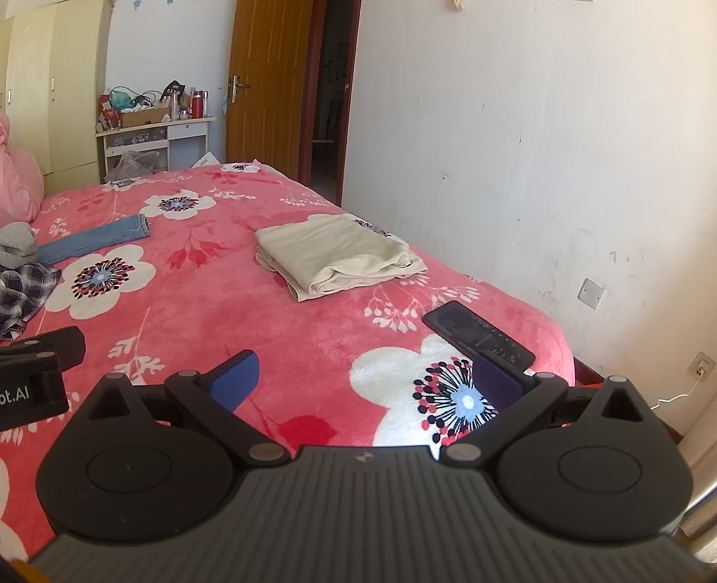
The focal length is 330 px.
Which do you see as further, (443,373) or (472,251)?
(472,251)

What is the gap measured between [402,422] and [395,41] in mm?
1870

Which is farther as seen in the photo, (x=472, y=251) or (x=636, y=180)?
(x=472, y=251)

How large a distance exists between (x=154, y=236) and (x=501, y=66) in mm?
1355

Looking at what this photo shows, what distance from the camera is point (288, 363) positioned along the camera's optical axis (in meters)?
0.38

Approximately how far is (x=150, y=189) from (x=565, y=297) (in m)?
1.58

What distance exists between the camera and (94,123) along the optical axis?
146.5cm

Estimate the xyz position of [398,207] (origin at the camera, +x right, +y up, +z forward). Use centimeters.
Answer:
(18.8, 37.6, 182.9)

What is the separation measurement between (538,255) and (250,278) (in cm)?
109.3

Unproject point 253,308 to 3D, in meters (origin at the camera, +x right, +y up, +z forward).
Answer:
(-0.164, -0.049, 0.479)

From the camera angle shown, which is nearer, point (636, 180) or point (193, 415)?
point (193, 415)

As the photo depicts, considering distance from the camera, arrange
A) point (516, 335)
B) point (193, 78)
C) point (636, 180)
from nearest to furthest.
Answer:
point (516, 335) → point (636, 180) → point (193, 78)

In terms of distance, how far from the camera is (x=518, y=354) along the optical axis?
0.42 meters

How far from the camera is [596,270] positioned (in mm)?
994

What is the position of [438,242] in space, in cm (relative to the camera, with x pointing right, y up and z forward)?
(36.9, 16.4, 163.3)

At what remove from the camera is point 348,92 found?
196.9 centimetres

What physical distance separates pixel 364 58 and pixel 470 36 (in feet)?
2.75

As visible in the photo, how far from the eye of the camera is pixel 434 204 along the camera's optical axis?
5.256 feet

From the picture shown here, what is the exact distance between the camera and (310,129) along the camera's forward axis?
2777 millimetres

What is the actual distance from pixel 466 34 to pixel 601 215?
0.96m

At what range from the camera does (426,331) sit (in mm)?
460

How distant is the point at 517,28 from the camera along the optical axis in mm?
952

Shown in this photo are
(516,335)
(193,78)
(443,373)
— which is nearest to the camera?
(443,373)
